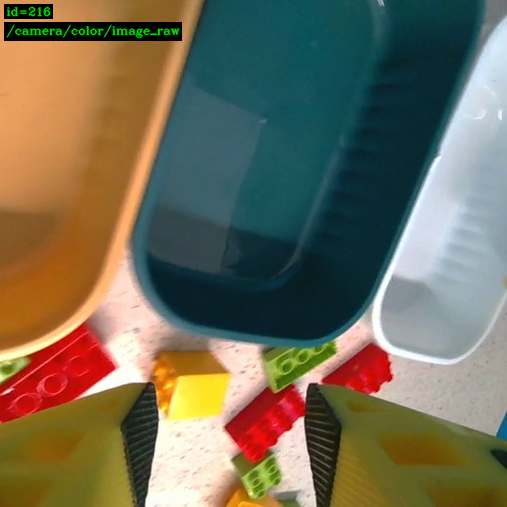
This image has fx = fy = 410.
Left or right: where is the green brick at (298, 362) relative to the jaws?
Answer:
right
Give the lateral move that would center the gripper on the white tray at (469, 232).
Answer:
right by 0.216 m
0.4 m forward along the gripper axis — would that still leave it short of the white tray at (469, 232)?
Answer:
no
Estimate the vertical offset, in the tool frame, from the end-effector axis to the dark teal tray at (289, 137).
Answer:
up by 0.017 m
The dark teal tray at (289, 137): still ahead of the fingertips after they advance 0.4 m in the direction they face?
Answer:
no
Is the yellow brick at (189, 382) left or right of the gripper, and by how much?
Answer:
left by 0.026 m
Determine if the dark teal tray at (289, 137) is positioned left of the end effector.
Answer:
no
